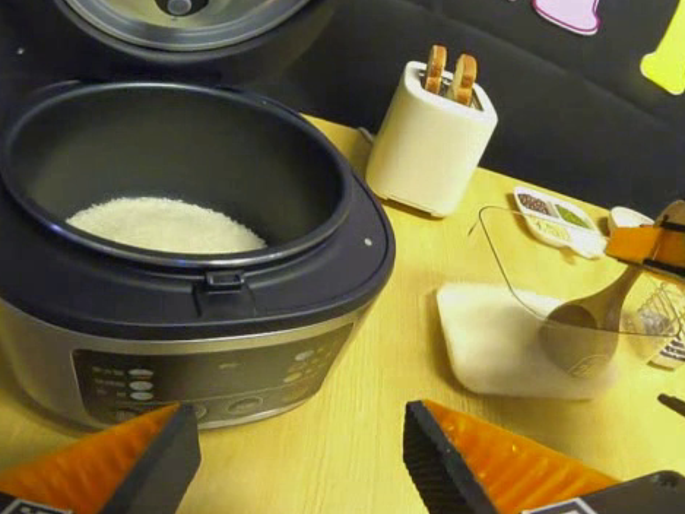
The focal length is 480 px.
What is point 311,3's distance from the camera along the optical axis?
11.54 inches

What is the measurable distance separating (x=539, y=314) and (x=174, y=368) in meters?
0.395

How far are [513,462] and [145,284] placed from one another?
0.145 m

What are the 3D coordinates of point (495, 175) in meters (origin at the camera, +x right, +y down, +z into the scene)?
(0.277, -0.158, 0.793)

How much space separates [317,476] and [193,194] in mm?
252

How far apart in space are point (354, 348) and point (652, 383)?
361 millimetres

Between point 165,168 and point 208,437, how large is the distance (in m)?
0.222

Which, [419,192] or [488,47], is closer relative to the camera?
[419,192]

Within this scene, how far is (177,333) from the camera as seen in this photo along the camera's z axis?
163 millimetres

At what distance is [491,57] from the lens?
2.481 feet

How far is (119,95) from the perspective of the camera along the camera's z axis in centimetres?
27.2

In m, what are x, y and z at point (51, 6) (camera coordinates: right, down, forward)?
(-0.185, -0.178, 0.214)

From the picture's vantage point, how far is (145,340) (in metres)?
0.160

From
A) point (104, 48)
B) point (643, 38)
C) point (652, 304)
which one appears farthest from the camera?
point (643, 38)

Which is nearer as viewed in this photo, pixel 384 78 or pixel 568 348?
pixel 568 348

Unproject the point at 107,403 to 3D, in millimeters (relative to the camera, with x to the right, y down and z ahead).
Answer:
(-106, 81, 188)

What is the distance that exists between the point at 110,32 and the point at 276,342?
260 millimetres

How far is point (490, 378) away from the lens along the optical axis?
36.5 centimetres

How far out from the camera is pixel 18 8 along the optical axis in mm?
601

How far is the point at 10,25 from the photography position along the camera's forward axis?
61.9 cm

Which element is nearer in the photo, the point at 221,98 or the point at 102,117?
the point at 102,117

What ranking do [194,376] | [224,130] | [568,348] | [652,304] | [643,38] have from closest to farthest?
[194,376] → [224,130] → [568,348] → [652,304] → [643,38]

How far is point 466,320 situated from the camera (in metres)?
0.420
